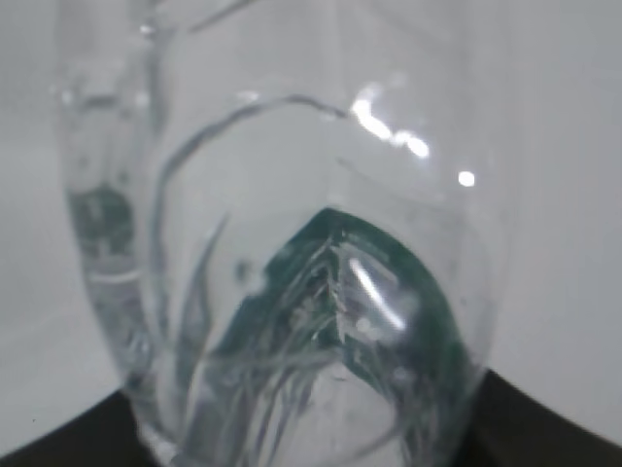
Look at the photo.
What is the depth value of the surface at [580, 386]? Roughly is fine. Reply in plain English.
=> I'd estimate 365 mm.
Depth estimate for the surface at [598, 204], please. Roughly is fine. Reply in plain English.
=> It's about 355 mm away.
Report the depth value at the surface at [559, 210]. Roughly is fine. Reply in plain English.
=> Maybe 365 mm.
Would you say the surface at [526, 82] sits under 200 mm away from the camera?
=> No.
